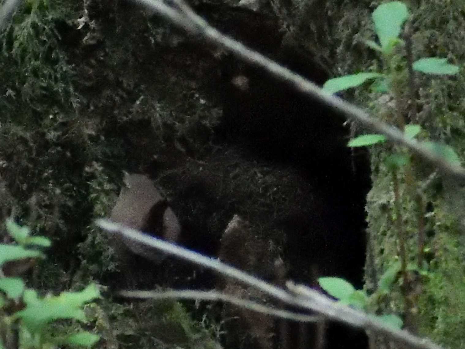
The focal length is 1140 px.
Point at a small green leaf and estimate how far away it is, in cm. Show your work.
Pixel: (57, 307)
Endpoints: (22, 319), (99, 294)
Apparent span = sqrt((99 - 22)**2 + (319 - 294)**2) = 81 px
Physical span ~ 5.2 cm
Distance = focal length * physical span / apparent span = 1140 * 5.2 / 81 = 73.2 cm
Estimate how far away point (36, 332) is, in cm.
72.4
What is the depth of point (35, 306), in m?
0.723
